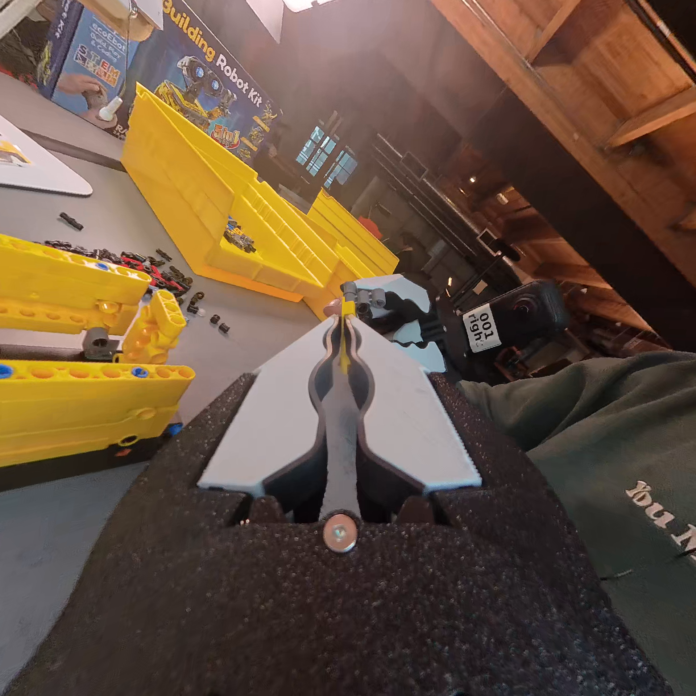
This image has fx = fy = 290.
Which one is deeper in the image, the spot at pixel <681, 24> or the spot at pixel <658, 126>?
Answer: The spot at pixel <658, 126>.
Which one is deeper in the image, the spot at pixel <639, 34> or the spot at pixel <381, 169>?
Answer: The spot at pixel <381, 169>.
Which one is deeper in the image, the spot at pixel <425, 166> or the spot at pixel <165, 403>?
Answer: The spot at pixel <425, 166>.
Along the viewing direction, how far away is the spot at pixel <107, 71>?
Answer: 1.4 feet.
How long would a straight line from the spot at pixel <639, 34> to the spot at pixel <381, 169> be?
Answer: 10.2 feet.
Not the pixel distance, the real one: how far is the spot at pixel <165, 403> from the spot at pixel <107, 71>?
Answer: 1.9 feet.
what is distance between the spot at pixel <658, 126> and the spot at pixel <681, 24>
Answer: 3.4 feet.
